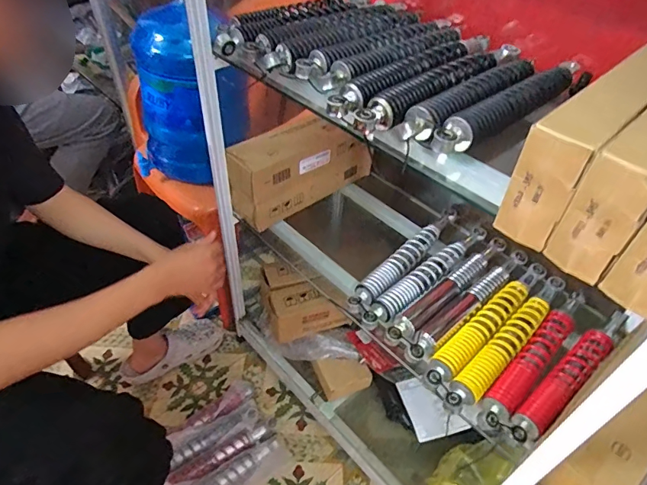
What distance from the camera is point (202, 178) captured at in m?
1.11

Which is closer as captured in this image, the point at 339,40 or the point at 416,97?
the point at 416,97

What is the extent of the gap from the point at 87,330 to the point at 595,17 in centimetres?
90.4

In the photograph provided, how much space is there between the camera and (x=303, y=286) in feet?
3.40

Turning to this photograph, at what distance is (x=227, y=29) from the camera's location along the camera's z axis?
0.69 m

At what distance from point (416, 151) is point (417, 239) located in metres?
0.36

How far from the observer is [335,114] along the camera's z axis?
1.790ft

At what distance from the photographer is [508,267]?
2.739 feet

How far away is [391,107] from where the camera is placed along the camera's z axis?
0.53m

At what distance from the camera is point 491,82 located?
592 mm

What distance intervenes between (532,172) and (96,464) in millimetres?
640

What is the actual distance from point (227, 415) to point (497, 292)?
2.270ft

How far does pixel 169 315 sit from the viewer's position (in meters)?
1.10

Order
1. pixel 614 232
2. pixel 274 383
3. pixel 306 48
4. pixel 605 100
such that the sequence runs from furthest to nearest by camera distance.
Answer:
pixel 274 383, pixel 306 48, pixel 605 100, pixel 614 232

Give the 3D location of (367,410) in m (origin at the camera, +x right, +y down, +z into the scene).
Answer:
(0.111, 0.427, 1.110)

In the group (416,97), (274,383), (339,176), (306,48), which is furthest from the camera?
(274,383)

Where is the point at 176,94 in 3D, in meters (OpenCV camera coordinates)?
(-0.304, -0.305, 0.904)

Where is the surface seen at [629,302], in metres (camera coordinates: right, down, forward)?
(0.252, 0.049, 0.360)

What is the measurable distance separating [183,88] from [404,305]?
620 mm

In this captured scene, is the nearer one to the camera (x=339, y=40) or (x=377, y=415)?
(x=339, y=40)

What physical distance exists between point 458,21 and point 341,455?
97.7 centimetres

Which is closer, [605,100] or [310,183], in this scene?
[605,100]

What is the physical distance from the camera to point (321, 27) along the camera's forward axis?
0.69 m
